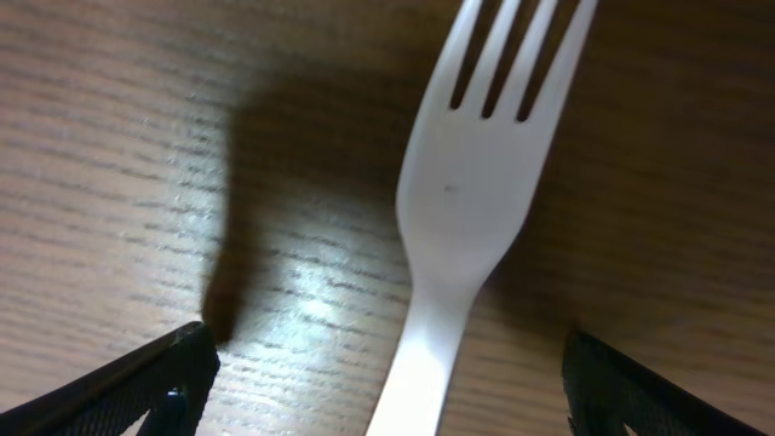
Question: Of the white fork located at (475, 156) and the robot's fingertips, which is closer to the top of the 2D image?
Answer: The white fork located at (475, 156).

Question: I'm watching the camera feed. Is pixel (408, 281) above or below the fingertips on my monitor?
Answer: Above.

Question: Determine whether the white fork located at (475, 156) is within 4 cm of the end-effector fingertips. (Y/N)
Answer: N.

